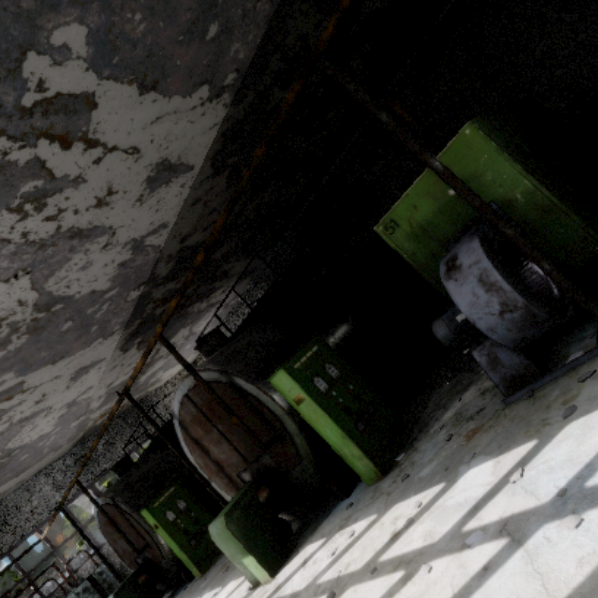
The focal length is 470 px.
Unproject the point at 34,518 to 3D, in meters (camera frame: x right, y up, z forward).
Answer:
(-11.11, -9.20, 18.49)

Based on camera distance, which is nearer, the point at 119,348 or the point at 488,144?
the point at 488,144

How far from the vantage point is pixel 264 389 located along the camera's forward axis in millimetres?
8286

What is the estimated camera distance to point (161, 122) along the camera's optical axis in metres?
8.14

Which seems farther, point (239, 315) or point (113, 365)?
point (239, 315)

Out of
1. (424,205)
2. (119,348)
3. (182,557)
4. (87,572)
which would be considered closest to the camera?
(424,205)

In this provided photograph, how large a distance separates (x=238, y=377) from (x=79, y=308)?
5.01 metres

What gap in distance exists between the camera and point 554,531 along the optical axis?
11.9 feet

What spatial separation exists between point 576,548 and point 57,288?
9504mm

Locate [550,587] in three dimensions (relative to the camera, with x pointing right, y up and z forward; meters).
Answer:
(1.68, -1.95, 3.21)

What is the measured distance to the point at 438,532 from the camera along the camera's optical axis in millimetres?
4891

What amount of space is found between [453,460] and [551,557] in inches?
106

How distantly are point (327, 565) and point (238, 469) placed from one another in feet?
11.5

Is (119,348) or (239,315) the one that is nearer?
(119,348)

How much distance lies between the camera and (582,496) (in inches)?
147

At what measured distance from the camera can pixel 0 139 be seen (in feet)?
19.0

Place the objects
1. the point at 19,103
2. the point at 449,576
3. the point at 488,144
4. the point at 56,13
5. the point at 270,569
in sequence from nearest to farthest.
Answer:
the point at 449,576 → the point at 56,13 → the point at 19,103 → the point at 488,144 → the point at 270,569

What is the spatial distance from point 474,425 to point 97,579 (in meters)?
16.9

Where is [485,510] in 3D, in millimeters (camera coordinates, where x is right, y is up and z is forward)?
(1784, -2049, 4578)

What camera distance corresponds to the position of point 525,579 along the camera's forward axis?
3.44 m

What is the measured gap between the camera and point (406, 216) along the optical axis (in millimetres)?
7394

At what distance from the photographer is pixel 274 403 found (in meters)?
8.23

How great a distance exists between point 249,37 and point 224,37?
0.70 m
